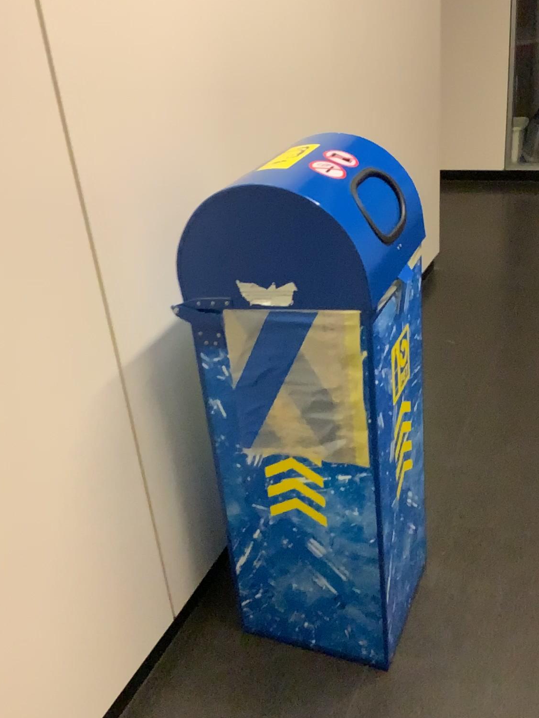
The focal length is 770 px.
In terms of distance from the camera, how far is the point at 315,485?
1522 millimetres

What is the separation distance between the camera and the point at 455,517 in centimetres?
212

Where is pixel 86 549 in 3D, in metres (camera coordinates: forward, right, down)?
(1.48, -0.35, 0.37)

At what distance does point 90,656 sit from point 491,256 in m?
2.95

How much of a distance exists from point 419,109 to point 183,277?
7.19ft

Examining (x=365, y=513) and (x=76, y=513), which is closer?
(x=76, y=513)

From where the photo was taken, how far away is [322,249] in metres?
1.28

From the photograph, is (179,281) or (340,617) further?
(340,617)

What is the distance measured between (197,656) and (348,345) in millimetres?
886

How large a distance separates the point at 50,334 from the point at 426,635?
1100 millimetres

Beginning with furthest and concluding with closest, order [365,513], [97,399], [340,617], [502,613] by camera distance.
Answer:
[502,613], [340,617], [365,513], [97,399]

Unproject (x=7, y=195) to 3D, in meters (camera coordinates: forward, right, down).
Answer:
(1.19, -0.40, -0.25)

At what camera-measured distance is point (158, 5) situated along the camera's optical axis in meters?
1.47

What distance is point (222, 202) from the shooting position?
1.33 m

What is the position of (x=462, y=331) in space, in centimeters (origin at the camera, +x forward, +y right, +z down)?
(310, 79, -11)

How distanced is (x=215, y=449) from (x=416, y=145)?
2055 millimetres

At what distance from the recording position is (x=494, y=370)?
9.18ft

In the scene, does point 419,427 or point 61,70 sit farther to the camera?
point 419,427

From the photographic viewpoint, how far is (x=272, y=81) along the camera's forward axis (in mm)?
1966

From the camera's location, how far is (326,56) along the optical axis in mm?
2247

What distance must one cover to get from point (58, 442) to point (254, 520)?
0.49 meters

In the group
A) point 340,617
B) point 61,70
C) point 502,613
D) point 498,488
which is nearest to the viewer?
point 61,70

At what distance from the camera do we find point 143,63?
1453 mm
